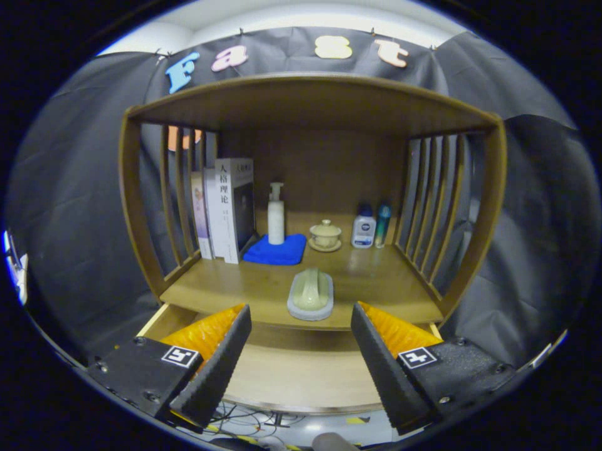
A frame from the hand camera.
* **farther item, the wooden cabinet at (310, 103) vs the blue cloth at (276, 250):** The blue cloth
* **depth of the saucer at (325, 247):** 53.0 cm
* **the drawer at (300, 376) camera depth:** 26.3 cm
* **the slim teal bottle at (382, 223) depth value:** 53.4 cm
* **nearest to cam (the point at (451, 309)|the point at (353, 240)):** The point at (451, 309)
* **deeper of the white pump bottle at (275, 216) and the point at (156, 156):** The point at (156, 156)
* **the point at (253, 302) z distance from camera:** 32.5 cm
